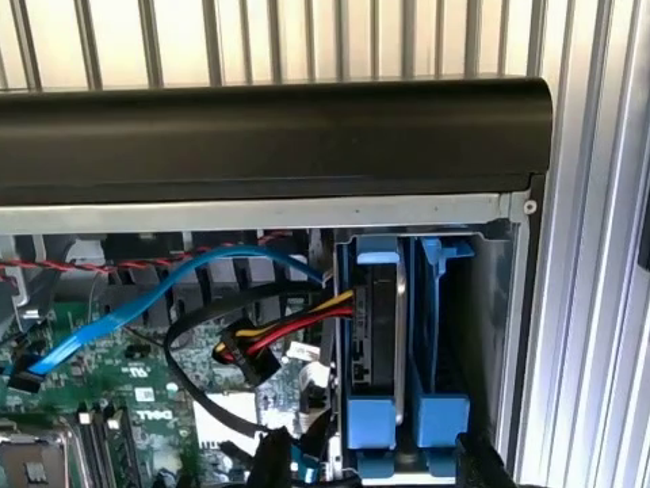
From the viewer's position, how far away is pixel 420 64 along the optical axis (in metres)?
0.336

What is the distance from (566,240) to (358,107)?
0.833ft

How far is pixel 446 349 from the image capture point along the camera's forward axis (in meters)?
0.273

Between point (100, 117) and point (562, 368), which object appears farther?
point (562, 368)

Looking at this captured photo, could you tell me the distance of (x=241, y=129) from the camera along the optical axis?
0.596 ft

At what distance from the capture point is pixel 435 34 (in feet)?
1.083

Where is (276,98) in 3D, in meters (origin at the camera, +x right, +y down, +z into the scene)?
(-0.016, -0.050, 0.183)

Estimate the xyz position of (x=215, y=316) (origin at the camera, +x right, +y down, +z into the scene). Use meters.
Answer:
(-0.049, 0.033, 0.241)

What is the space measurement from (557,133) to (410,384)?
0.669 ft

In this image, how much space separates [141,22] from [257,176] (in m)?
0.207

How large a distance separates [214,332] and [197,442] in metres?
0.096

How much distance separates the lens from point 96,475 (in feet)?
1.334

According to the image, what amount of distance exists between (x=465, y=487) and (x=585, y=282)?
0.306m

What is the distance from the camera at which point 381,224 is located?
7.52 inches

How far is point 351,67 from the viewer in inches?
13.26

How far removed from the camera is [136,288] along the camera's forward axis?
0.281m

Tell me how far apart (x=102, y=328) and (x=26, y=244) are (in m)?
0.049

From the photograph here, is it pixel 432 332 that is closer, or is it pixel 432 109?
pixel 432 109

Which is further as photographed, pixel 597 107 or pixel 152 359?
pixel 152 359

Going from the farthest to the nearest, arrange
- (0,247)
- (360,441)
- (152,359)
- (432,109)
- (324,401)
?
1. (152,359)
2. (324,401)
3. (360,441)
4. (0,247)
5. (432,109)

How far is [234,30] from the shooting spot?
1.087ft

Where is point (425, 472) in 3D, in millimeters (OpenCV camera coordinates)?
(47, 105, 244)

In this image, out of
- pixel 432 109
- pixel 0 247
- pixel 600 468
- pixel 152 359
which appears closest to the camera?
pixel 432 109
